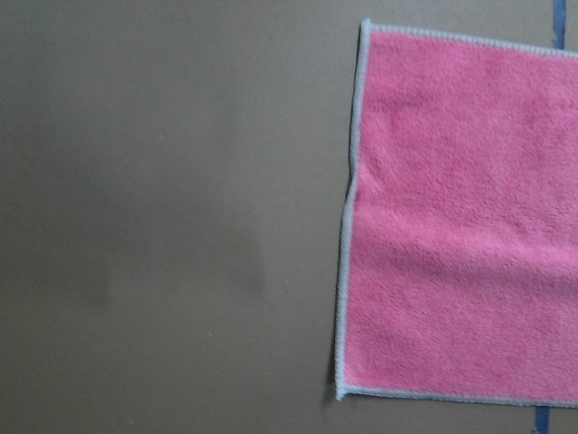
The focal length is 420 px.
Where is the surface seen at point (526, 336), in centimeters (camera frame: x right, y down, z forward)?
(15.5, 7.7, 27.5)

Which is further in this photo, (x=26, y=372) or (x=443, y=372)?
(x=443, y=372)

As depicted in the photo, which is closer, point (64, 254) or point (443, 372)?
point (64, 254)

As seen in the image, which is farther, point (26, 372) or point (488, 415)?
point (488, 415)

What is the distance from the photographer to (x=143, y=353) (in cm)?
24.9

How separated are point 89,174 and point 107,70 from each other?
64 millimetres

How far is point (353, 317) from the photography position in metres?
0.263

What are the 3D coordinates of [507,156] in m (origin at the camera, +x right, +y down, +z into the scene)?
(0.144, -0.042, 0.279)

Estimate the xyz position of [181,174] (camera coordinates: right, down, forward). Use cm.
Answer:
(-6.6, -2.8, 25.6)

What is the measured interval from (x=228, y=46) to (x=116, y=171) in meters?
0.103

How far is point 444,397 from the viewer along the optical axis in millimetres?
268

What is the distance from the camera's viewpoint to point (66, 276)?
246mm

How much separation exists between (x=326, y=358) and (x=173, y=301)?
100 millimetres

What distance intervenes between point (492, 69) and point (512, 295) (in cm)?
15.1

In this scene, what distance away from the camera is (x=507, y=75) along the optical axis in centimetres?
28.3

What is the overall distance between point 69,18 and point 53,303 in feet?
0.558

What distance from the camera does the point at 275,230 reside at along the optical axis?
0.857ft

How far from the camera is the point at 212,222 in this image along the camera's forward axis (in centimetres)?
25.7

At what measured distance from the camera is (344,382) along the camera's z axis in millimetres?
261

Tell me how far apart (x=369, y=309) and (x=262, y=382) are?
8.0 centimetres

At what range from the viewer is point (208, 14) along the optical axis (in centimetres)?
26.1
